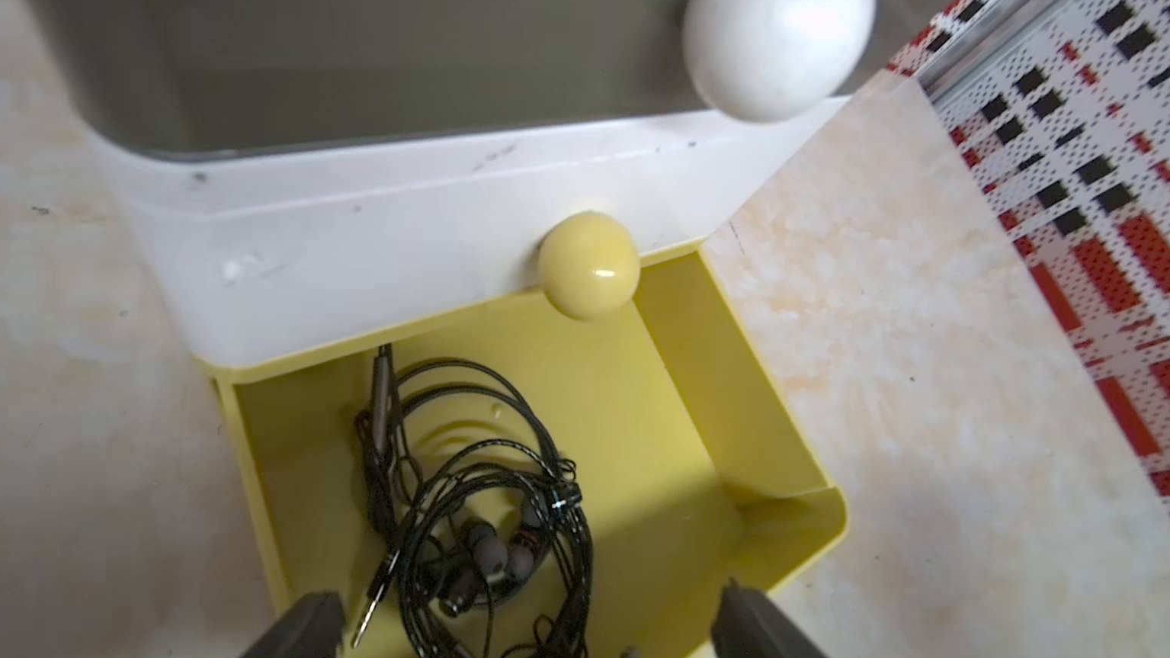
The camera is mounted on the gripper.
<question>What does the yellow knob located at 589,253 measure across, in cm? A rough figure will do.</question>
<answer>3</answer>
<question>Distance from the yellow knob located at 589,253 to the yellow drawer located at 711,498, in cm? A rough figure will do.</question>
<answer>17</answer>
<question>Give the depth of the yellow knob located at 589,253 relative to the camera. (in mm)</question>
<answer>134</answer>
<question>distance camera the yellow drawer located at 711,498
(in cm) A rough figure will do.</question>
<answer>25</answer>
